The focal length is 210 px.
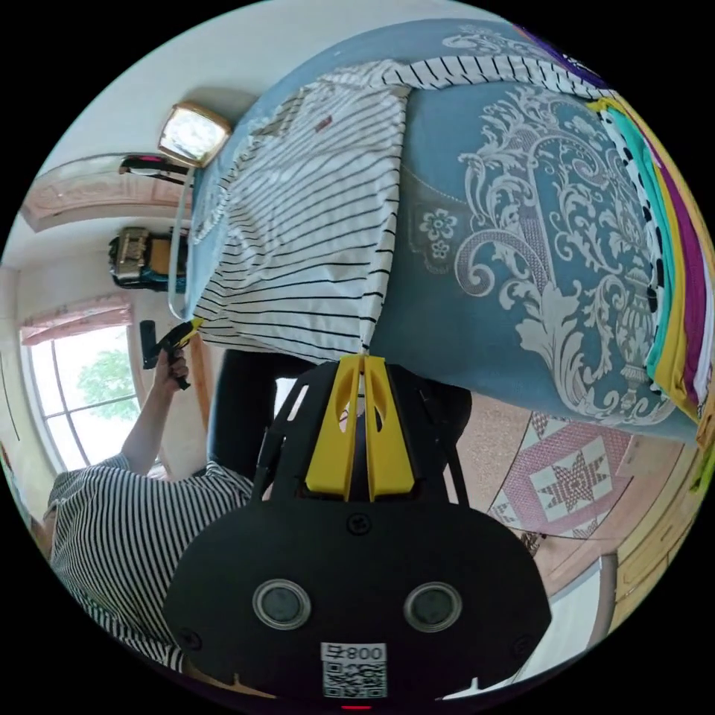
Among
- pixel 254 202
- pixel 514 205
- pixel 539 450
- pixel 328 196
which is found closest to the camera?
pixel 514 205

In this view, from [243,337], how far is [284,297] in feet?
0.846

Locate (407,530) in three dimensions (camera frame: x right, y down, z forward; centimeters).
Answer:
(1.2, 4.3, 4.4)

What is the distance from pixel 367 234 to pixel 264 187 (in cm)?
48.2

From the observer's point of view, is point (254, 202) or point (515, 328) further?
point (254, 202)

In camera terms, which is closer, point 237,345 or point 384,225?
point 384,225

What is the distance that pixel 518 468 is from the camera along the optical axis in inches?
32.08

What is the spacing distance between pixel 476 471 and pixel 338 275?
3.827 ft

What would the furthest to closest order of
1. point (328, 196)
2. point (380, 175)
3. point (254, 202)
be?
point (254, 202) > point (328, 196) > point (380, 175)

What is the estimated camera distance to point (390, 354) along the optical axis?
1.067 feet

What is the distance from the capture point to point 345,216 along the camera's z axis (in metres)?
0.331

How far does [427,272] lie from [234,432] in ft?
2.201

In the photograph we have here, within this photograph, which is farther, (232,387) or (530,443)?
(530,443)

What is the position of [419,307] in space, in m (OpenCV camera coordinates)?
(0.085, -0.081, 0.285)

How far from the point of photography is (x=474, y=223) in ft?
0.716

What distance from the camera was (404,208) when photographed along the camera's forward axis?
0.893 ft

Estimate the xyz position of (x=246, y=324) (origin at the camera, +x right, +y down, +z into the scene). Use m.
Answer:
(-0.342, -0.121, 0.569)

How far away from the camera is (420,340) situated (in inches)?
11.52

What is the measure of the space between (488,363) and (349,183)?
0.396m

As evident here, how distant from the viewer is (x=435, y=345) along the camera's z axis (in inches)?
11.04

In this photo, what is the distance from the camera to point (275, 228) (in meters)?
0.457

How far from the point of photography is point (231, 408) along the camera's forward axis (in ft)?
1.919

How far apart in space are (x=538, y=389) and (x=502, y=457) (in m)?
0.939
